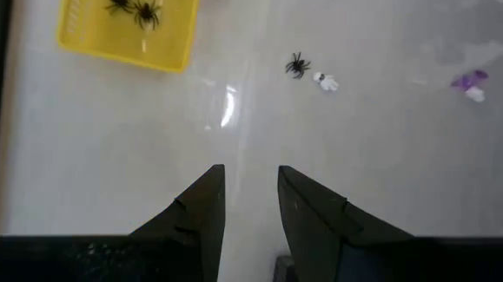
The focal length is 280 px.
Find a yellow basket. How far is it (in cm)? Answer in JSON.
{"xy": [102, 34], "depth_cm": 29.2}
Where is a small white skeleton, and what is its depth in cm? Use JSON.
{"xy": [324, 79], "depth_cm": 35.4}
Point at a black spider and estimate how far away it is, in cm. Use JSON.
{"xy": [295, 66], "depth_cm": 35.0}
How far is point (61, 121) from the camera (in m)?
0.29
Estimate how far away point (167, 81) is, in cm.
31.5
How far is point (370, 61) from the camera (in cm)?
37.5
